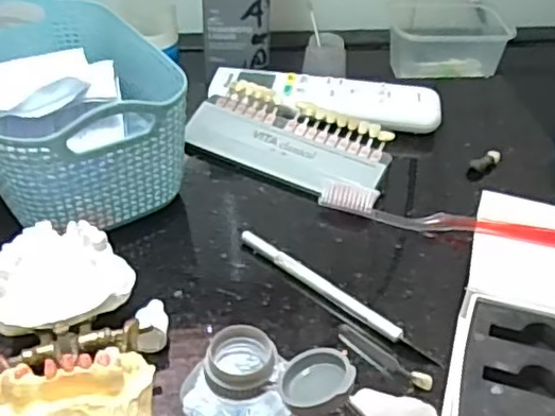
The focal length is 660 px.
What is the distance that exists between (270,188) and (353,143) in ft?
0.22

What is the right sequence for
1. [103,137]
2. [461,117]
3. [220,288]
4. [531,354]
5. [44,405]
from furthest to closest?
[461,117], [103,137], [220,288], [531,354], [44,405]

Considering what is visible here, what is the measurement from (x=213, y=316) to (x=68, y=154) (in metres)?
0.12

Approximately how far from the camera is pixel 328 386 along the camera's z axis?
0.25m

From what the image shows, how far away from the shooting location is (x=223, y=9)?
53.4 cm

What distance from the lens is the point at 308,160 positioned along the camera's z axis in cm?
45.5

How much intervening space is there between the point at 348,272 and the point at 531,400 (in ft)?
0.42

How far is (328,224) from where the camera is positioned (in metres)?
0.42

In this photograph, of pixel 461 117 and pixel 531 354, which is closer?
pixel 531 354

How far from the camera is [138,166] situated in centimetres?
38.8

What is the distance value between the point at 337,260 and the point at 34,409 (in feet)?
0.68

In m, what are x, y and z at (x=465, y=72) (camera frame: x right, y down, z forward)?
(0.175, -0.126, 0.607)

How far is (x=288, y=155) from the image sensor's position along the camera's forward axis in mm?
460

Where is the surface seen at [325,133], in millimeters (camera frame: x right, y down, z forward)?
(34, -53, 470)

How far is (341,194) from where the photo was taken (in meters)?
0.42

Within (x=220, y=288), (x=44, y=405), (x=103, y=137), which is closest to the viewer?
(x=44, y=405)

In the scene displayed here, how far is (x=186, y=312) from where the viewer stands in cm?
36.6

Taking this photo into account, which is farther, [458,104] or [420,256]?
[458,104]

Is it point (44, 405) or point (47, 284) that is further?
point (47, 284)

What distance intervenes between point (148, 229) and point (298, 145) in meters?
0.12

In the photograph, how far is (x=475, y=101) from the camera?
1.829 feet

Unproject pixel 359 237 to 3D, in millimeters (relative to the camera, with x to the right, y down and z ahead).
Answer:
(52, 18, 416)

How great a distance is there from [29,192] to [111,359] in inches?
6.02
